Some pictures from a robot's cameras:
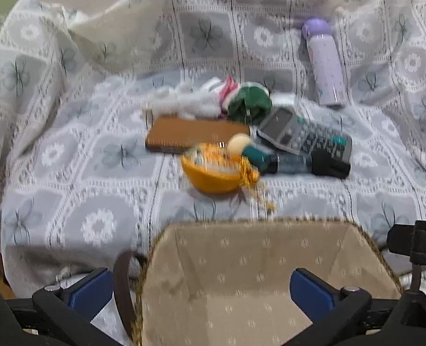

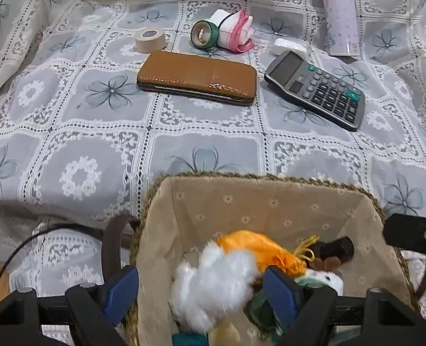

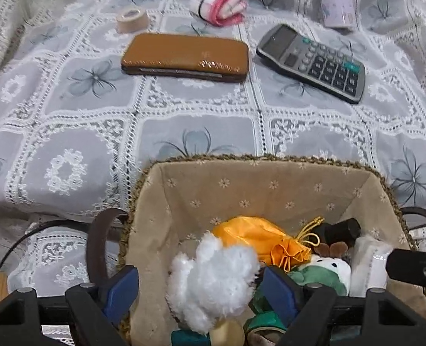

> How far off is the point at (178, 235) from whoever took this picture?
269 mm
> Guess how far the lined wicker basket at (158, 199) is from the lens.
240 mm
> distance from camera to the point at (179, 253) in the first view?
307 mm
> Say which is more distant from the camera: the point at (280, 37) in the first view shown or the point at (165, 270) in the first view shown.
the point at (280, 37) in the first view shown
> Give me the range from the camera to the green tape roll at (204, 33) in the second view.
430 mm
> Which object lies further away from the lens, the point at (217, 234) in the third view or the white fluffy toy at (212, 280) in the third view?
the point at (217, 234) in the third view
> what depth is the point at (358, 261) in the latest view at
217 mm
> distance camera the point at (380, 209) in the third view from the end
334 mm
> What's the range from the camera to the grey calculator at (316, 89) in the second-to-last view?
380 mm
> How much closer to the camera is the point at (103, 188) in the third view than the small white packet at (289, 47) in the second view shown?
192 mm
